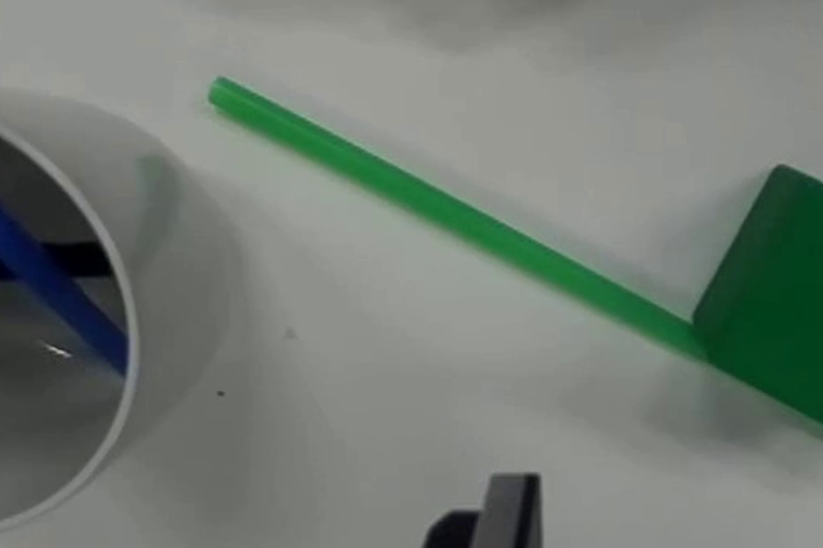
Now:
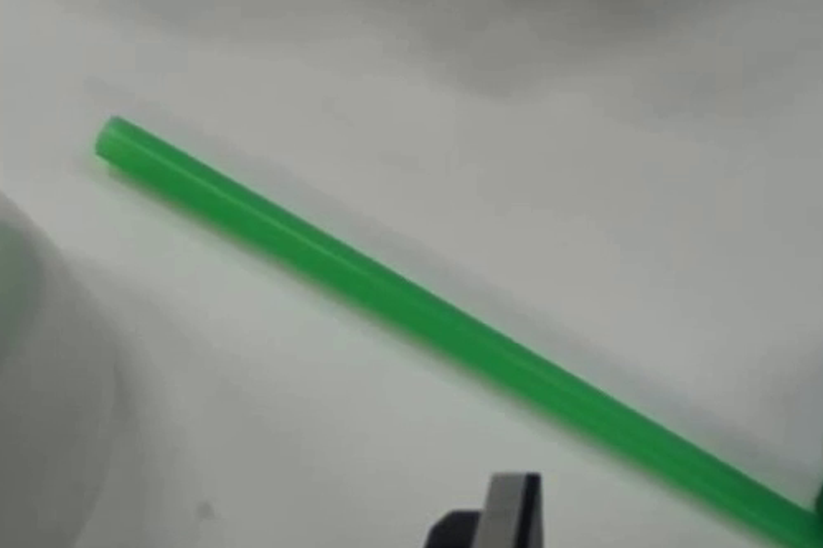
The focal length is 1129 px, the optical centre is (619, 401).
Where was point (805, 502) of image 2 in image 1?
[685, 315]
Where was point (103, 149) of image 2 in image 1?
[213, 98]
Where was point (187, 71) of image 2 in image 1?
[260, 44]
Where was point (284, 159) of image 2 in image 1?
[327, 99]
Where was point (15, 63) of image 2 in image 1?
[149, 43]
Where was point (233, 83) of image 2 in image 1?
[290, 50]
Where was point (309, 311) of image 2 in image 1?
[350, 200]
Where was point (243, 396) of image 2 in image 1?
[311, 258]
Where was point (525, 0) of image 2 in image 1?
out of view
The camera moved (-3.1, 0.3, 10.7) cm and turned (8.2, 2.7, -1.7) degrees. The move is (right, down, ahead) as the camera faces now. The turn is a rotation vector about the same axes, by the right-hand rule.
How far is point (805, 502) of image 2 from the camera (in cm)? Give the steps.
In image 1: (685, 315)
Lens distortion: small
With the camera's turn undone = (685, 315) rotated by (-8.2, -2.7, 1.7) degrees = (632, 478)
Shift in x = 632 - 805 = -173 px
Pixels from centre = 632 - 619 = 13 px
Depth = (focal length * move right - pixels from centre * move ahead) / shift = (1129 * (-3.1) - 13 * 10.7) / (-173) = (-3499.9 - 139.1) / (-173) = -3639 / (-173) = 21.0 cm
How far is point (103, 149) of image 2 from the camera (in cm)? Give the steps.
In image 1: (213, 98)
Lens distortion: small
With the camera's turn undone = (213, 98) rotated by (-8.2, -2.7, 1.7) degrees = (171, 250)
Shift in y = 250 - 149 = 101 px
Pixels from centre = 250 - 401 = -151 px
Depth = (focal length * move down - pixels from centre * move ahead) / shift = (1129 * 0.3 - (-151) * 10.7) / 101 = (338.7 - (-1615.7)) / 101 = 1954.4 / 101 = 19.4 cm
